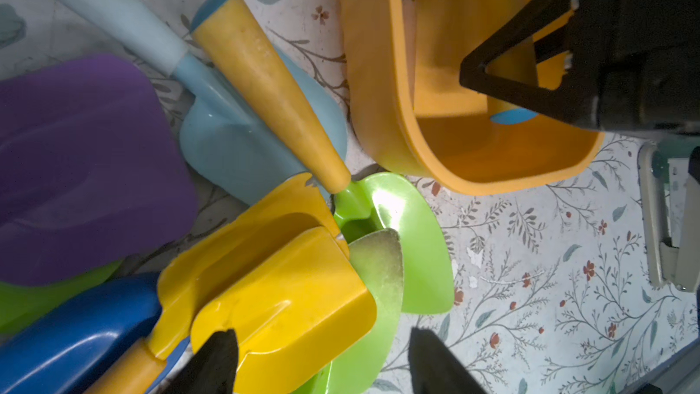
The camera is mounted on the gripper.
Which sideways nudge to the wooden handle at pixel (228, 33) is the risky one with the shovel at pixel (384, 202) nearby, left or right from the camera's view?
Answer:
right
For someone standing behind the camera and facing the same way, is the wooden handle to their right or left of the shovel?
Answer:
left
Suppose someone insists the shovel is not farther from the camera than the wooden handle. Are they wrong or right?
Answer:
wrong
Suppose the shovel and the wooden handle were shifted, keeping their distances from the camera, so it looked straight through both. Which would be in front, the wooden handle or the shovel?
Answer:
the wooden handle
